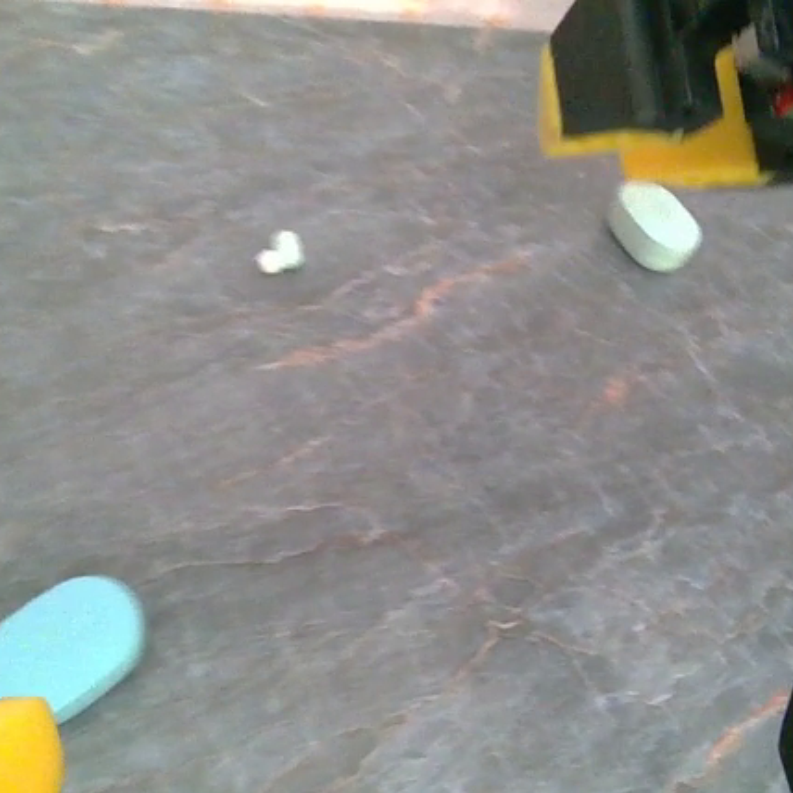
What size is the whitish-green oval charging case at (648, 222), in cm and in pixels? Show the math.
Real span ≈ 5.8 cm
Edge pixels: (618, 192), (686, 261)
Span in the image = √((686 - 618)² + (261 - 192)²) = 97 px
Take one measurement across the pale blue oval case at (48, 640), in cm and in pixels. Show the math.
Real span ≈ 4.3 cm
Edge pixels: (24, 605), (91, 702)
Span in the image = √((91 - 24)² + (702 - 605)²) = 118 px
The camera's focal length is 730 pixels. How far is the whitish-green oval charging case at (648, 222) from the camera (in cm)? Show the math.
Depth = focal length · real span / span in the image = 730 · 5.8 / 97 = 43.6 cm
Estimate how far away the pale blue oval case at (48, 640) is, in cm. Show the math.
Depth = focal length · real span / span in the image = 730 · 4.3 / 118 = 26.6 cm
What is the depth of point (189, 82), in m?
0.47
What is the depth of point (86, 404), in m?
0.34
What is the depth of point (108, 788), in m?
0.26
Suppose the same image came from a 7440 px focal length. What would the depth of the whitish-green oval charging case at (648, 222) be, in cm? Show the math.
Depth = focal length · real span / span in the image = 7440 · 5.8 / 97 = 444.9 cm
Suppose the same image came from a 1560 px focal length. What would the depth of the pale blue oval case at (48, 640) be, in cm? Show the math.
Depth = focal length · real span / span in the image = 1560 · 4.3 / 118 = 56.8 cm
